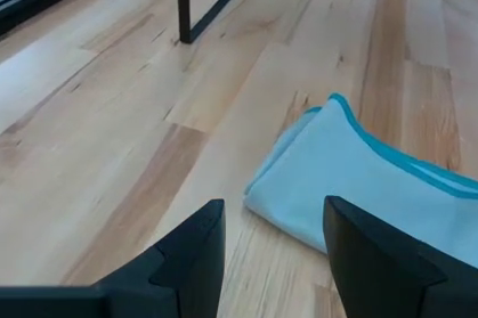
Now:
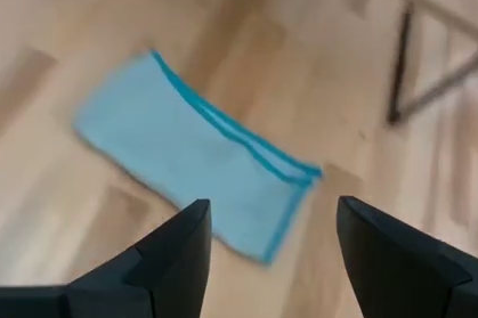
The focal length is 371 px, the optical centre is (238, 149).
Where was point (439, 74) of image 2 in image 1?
out of view
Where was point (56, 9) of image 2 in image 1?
[194, 86]
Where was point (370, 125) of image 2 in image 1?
out of view
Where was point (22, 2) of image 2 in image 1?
[157, 85]
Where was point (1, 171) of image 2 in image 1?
hidden
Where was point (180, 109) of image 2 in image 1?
[379, 168]
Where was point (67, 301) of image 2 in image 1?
on the gripper
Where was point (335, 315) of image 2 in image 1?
out of view
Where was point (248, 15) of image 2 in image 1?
[398, 64]
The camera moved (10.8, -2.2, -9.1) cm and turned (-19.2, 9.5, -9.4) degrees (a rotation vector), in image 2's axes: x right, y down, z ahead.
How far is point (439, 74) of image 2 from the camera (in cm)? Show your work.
In image 1: out of view, so can't triangulate
Estimated depth ≈ 49.5 cm
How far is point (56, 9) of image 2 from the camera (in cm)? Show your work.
In image 1: (194, 86)
Lens distortion: small
With the camera's turn undone = (194, 86) rotated by (19.2, -9.5, 9.4) degrees = (144, -73)
Shift in x = 144 - 56 = 88 px
Pixels from centre = 144 - 238 = -94 px
Depth = (focal length * move right - pixels from centre * move ahead) / shift = (371 * 10.8 - (-94) * (-9.1)) / 88 = (4006.8 - 855.4) / 88 = 3151.4 / 88 = 35.8 cm
